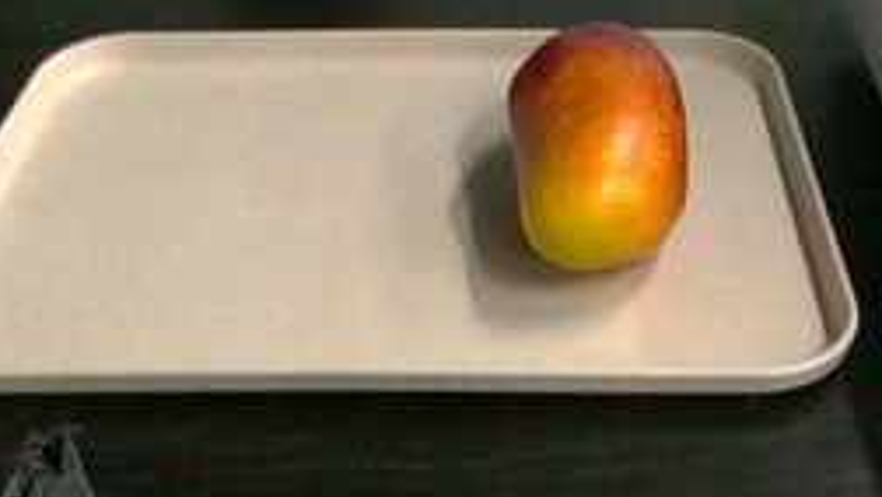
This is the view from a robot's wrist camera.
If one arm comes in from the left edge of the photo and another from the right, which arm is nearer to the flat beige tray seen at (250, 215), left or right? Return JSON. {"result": "left"}
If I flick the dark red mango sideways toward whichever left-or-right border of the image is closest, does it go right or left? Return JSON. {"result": "right"}
